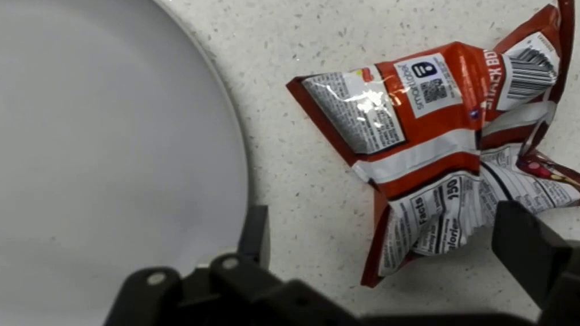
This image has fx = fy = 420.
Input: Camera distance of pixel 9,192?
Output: About 26.8 centimetres.
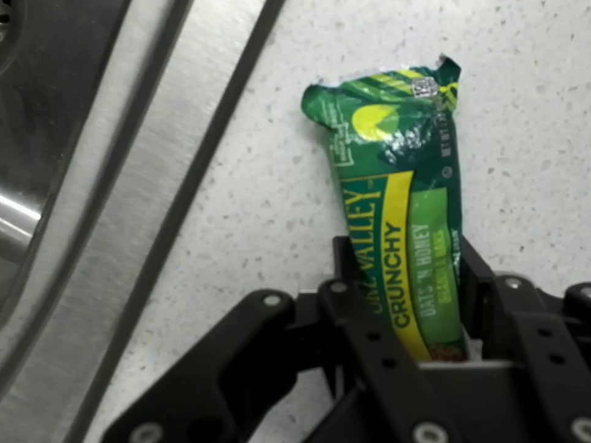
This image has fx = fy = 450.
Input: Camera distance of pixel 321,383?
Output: About 18.2 centimetres.
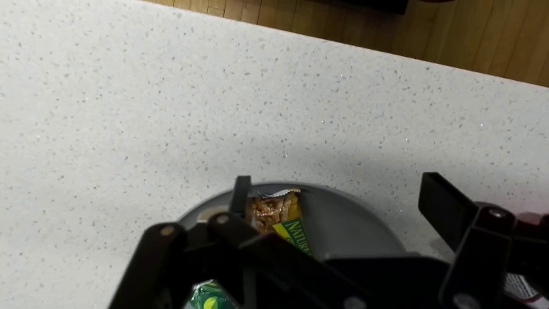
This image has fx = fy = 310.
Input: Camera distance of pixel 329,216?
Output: About 28.9 centimetres.
